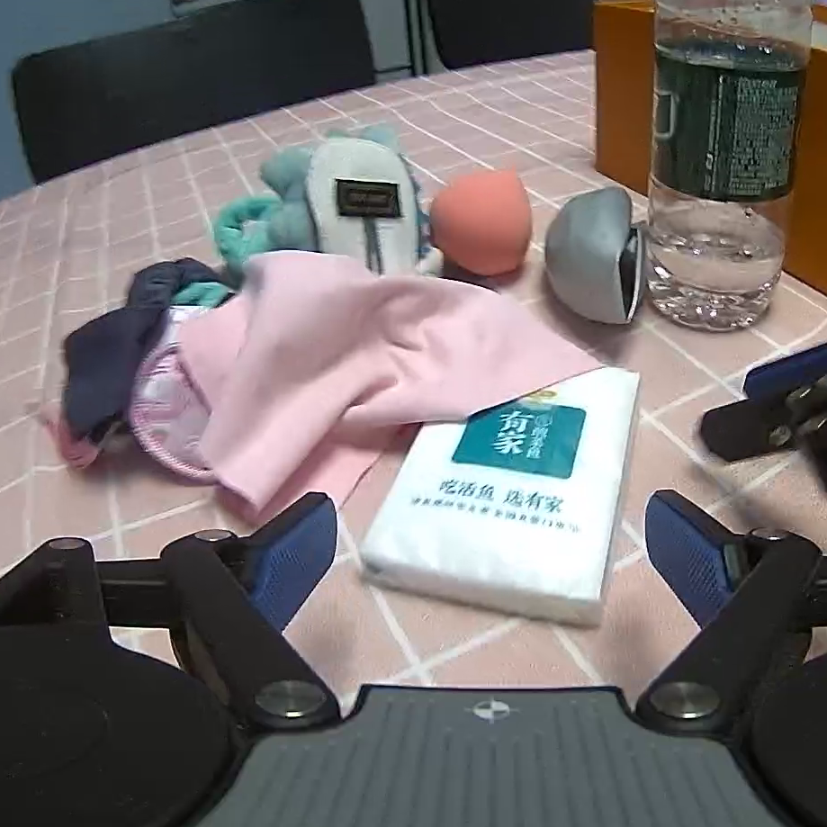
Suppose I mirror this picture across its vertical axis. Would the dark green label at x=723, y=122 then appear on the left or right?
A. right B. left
B. left
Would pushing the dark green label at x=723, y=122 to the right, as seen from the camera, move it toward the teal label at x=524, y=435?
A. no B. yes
A. no
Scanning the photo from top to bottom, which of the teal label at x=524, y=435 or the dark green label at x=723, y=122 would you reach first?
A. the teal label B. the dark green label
B. the dark green label
